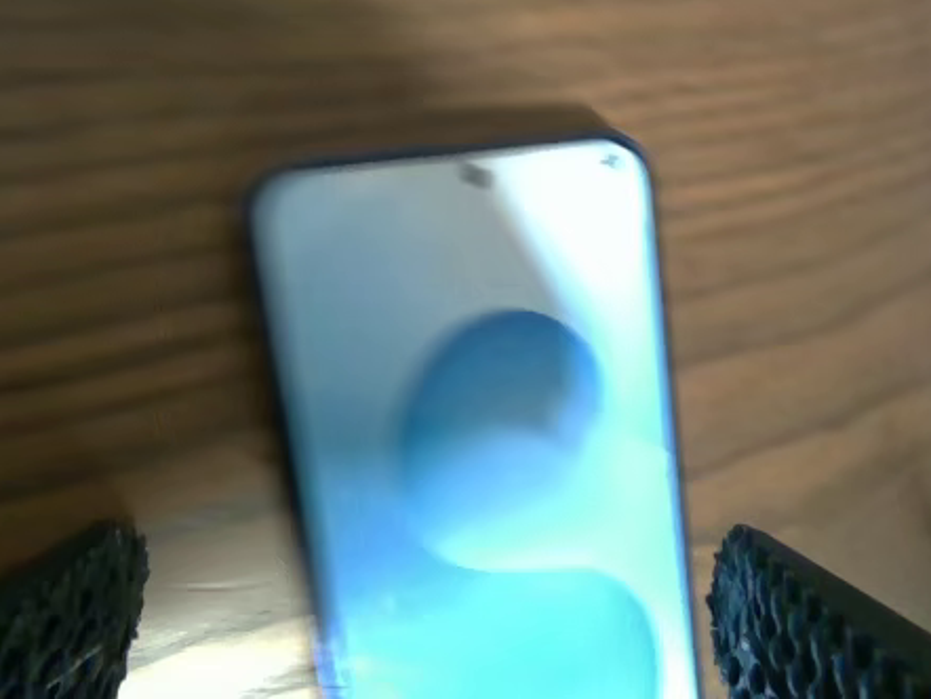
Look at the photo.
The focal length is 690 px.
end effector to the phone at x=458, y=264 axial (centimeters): 3.3
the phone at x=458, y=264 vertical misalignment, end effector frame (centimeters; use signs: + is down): -3.1
